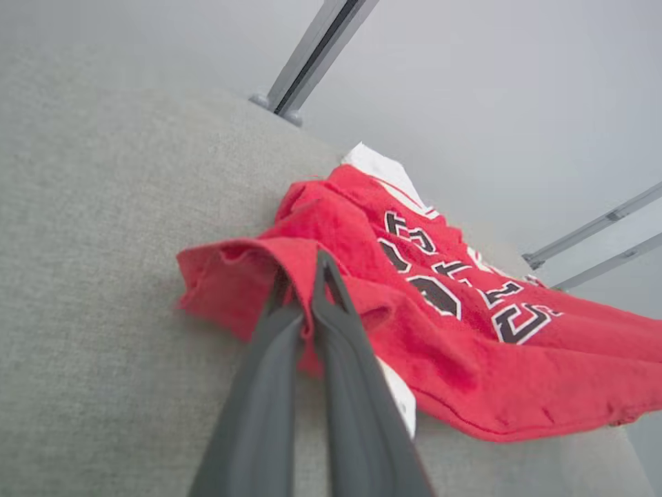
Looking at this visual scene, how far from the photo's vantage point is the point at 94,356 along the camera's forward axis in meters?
0.130

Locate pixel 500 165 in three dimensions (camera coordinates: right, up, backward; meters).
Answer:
(0.419, 0.208, -0.840)

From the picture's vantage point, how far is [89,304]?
138 mm

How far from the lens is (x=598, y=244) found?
1.115 meters

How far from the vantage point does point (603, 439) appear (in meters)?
0.377

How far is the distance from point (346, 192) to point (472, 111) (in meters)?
0.569

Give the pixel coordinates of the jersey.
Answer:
(462, 324)

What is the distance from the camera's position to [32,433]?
0.352 feet

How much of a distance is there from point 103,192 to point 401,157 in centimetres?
69.3

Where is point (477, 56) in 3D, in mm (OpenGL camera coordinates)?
(273, 357, -617)

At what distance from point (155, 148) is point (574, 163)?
3.288 feet

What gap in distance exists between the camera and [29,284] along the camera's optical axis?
0.128 meters

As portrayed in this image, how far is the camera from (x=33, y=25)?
212 mm

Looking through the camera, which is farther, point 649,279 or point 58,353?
point 649,279

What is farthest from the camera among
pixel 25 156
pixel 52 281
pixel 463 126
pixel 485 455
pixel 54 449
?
pixel 463 126

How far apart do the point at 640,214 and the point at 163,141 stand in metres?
1.331

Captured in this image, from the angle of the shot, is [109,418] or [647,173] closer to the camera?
[109,418]

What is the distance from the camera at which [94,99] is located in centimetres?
20.4
